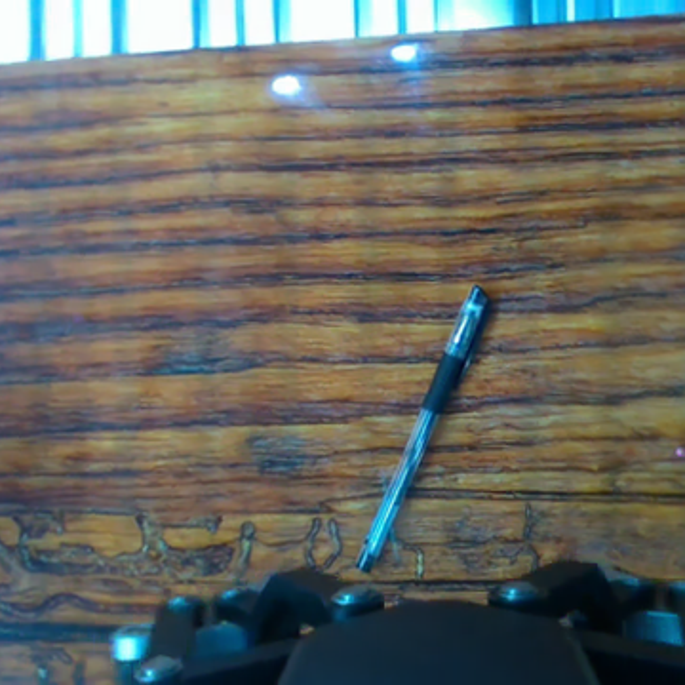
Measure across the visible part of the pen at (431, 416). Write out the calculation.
Actual span ≈ 14.6 cm
Edges: (369, 569), (483, 293)
Apparent span = sqrt((483 - 369)^2 + (569 - 293)^2) = 299 px
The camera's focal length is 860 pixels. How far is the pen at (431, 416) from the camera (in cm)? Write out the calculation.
Depth = focal length * actual span / apparent span = 860 * 14.6 / 299 = 42.0 cm
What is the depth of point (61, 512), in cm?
41.9
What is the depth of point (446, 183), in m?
0.423
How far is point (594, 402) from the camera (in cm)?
42.4
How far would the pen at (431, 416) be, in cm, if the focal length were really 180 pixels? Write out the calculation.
Depth = focal length * actual span / apparent span = 180 * 14.6 / 299 = 8.8 cm
